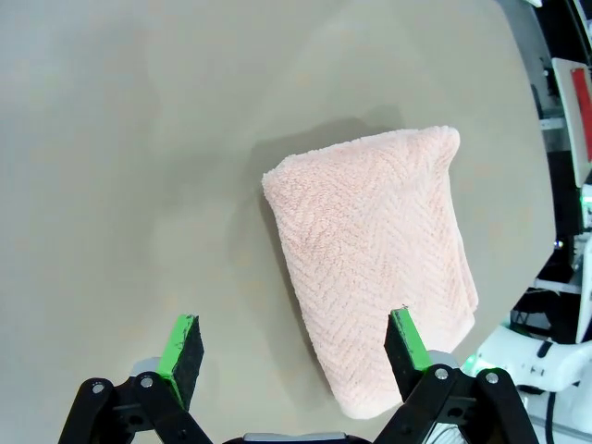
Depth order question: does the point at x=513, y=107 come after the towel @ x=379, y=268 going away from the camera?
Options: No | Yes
Yes
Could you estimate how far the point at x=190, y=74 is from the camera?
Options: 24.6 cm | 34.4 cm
24.6 cm
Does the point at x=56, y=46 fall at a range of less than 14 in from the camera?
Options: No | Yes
Yes
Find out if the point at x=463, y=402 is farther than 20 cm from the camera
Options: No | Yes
No
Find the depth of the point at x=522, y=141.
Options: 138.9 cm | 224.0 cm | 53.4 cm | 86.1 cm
53.4 cm
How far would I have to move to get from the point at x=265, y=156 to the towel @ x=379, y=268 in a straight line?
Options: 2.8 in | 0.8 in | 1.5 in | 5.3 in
5.3 in
